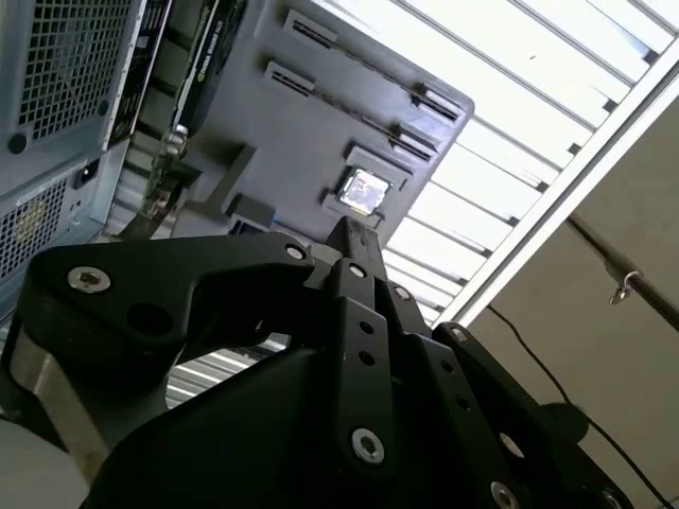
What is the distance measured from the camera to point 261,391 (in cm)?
7.2

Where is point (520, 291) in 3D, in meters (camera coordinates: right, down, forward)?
(0.611, 0.125, 1.405)

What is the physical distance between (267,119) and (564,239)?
1.223m

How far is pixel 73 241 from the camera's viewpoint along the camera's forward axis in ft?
1.157

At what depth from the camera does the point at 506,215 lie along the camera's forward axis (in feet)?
1.280

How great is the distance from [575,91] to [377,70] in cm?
16.0

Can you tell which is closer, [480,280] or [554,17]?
[554,17]

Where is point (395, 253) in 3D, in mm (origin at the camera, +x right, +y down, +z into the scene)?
(55, 0, 411)

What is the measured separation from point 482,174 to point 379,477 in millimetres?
347

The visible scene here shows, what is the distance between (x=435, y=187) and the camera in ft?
1.224

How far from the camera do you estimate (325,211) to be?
369 mm

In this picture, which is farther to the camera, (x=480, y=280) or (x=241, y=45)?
(x=480, y=280)

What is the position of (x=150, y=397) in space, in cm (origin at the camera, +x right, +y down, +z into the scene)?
(-3.2, 2.4, 7.0)

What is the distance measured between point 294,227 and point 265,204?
0.111ft

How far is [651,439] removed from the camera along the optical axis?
1.838 meters

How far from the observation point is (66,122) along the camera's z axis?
0.235 metres

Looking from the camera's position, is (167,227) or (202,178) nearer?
(202,178)

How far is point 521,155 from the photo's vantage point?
14.10 inches

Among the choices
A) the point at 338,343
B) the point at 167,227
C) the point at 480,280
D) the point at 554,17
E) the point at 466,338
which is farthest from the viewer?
the point at 480,280

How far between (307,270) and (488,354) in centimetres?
5.4

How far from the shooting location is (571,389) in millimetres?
1666

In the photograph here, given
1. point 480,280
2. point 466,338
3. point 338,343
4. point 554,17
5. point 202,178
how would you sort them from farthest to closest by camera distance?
point 480,280
point 202,178
point 554,17
point 466,338
point 338,343

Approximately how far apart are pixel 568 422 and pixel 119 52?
6.711 feet
